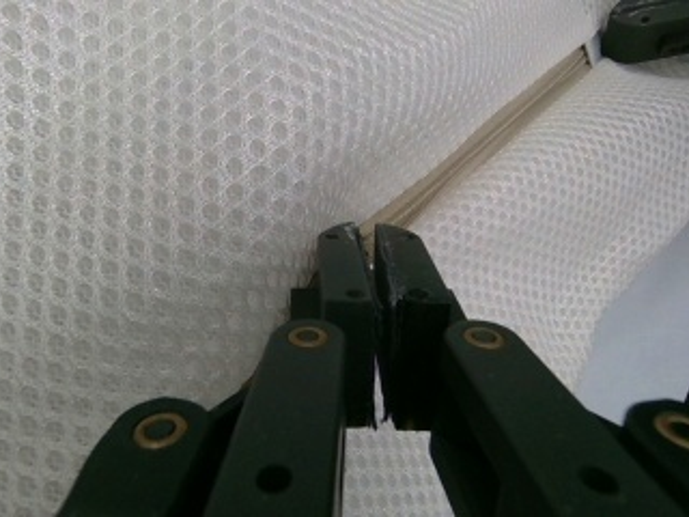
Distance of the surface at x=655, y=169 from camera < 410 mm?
Yes
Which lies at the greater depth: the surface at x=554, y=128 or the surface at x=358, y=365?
The surface at x=554, y=128
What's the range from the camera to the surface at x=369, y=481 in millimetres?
About 114 mm
